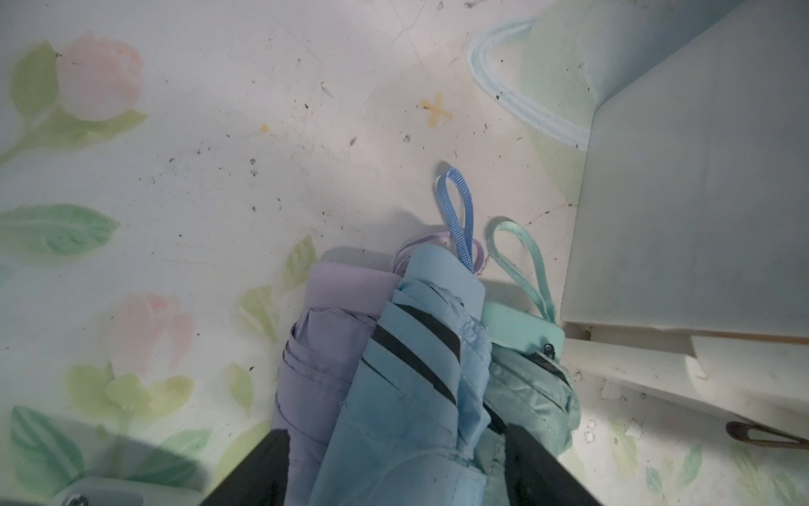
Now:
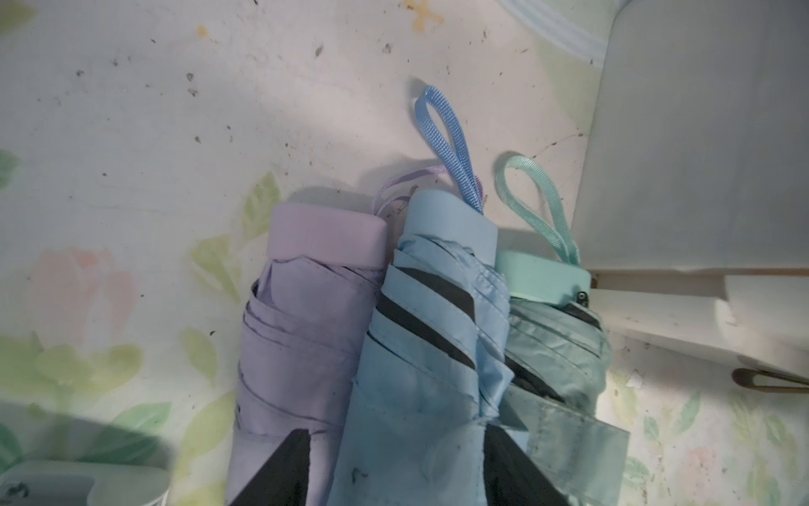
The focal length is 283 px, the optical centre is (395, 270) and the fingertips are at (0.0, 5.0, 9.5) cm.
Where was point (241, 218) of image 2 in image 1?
[283, 271]
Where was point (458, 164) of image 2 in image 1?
[460, 229]
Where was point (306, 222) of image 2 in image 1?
[338, 278]
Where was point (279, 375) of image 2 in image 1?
[311, 408]
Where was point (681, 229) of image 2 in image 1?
[654, 293]
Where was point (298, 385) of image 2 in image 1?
[326, 416]
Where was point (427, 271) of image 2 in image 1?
[421, 310]
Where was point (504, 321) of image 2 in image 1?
[485, 369]
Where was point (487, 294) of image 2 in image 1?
[471, 341]
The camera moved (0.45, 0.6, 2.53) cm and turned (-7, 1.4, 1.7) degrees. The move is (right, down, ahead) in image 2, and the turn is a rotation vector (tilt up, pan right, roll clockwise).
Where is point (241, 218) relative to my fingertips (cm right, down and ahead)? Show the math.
Match in image 1: (283, 271)
Lens distortion: small
Corrected for the turn = (283, 271) rotated by (7, -1.4, -1.7) degrees = (274, 240)
Parallax in x = 274 - 241 = 33 px
Pixels from centre = 274 - 395 = -121 px
Depth = (focal length * move right - pixels from centre * move ahead) / parallax = (283 * 0.45 - (-121) * 2.53) / 33 = (127.35 - (-306.13)) / 33 = 433.48 / 33 = 13.1 cm
Right of the camera = (x - centre x) * depth / focal length = (241 - 395) * 13.1 / 283 = -7.1 cm
Down from the camera = (y - centre y) * depth / focal length = (218 - 270) * 13.1 / 283 = -2.4 cm
Offset = (right, down, depth) - fingertips = (-7.1, -2.4, 13.1) - (0.0, 5.0, 9.5) = (-7.1, -7.4, 3.6) cm
Is that point where the fingertips would close? no
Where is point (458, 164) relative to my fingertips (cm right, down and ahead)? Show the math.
Match in image 1: (460, 229)
Lens distortion: small, but non-square pixels can throw off triangulation
Estimated depth: about 15.8 cm
Right of the camera: about 3.5 cm
Down from the camera: about -5.6 cm
Offset = (right, down, depth) - fingertips = (3.5, -5.6, 15.8) - (0.0, 5.0, 9.5) = (3.5, -10.6, 6.3) cm
Is that point where the fingertips would close? no
